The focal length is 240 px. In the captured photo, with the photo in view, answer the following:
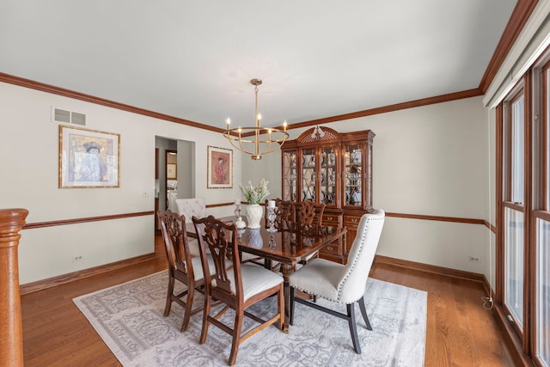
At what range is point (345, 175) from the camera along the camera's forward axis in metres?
3.72

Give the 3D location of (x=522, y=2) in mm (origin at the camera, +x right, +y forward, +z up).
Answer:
(1533, 1474, 1125)

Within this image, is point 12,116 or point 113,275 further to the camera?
point 113,275

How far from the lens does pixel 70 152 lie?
3.06 m

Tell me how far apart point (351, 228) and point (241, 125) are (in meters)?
2.77

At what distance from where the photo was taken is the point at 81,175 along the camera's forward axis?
3.15 metres

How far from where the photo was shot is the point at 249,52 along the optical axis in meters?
2.11

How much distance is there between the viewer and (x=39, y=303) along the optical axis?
2.49 meters

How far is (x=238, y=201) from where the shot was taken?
2855mm

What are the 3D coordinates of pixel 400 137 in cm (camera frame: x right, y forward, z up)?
(188, 355, 68)

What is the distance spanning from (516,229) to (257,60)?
2.78 meters

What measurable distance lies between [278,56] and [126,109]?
104 inches

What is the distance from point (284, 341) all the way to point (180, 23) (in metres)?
2.56

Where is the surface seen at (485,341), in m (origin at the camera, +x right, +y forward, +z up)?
(1.70, 1.92, -1.28)

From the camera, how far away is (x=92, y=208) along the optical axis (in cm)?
328

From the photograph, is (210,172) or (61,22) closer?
(61,22)

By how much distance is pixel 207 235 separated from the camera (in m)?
1.84

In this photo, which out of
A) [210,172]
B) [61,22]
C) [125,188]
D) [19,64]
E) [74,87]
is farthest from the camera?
[210,172]

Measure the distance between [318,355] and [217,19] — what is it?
2.56m

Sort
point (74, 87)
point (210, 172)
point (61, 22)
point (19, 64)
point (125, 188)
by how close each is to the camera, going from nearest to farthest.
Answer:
point (61, 22)
point (19, 64)
point (74, 87)
point (125, 188)
point (210, 172)

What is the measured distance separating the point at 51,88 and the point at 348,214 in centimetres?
422

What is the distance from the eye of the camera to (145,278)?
3.12m

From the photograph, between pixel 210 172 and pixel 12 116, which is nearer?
pixel 12 116
